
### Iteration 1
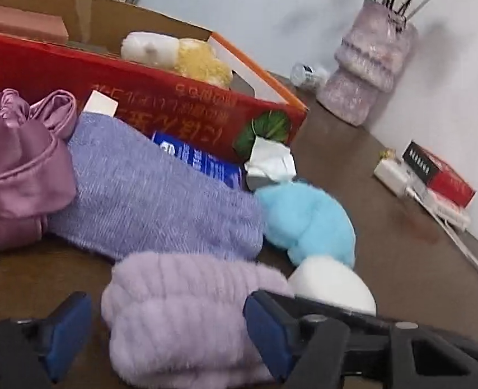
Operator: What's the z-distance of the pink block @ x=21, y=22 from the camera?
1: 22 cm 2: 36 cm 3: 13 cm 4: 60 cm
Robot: 2: 36 cm

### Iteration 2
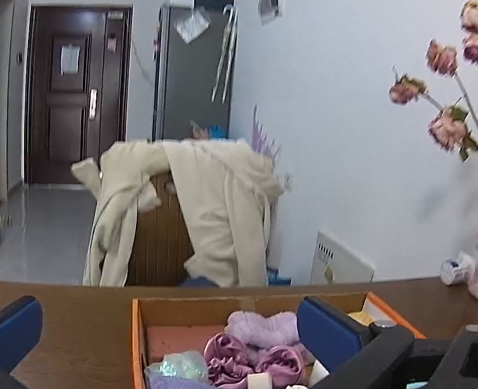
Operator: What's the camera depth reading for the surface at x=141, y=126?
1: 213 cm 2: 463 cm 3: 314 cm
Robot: 2: 463 cm
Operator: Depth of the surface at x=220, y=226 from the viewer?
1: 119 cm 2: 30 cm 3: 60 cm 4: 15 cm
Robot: 1: 119 cm
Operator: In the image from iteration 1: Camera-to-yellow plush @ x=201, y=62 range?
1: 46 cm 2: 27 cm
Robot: 1: 46 cm
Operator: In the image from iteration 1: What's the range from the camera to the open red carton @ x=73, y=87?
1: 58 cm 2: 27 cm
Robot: 2: 27 cm
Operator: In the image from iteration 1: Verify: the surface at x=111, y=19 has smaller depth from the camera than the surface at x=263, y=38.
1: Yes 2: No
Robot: 1: Yes
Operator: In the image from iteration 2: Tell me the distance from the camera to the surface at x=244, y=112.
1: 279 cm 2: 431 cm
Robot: 1: 279 cm
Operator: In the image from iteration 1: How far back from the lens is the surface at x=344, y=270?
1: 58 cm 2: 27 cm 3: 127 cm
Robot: 2: 27 cm
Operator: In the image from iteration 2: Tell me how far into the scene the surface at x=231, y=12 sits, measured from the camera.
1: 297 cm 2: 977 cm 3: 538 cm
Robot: 1: 297 cm
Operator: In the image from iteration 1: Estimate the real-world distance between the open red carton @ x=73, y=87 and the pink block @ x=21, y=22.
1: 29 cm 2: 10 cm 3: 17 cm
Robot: 3: 17 cm
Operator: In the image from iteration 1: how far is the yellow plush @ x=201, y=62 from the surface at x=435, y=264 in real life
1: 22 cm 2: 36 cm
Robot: 2: 36 cm
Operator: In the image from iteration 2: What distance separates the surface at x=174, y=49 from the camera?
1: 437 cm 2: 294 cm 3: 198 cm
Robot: 2: 294 cm
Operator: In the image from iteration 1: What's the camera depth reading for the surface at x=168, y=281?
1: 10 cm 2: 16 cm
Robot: 2: 16 cm
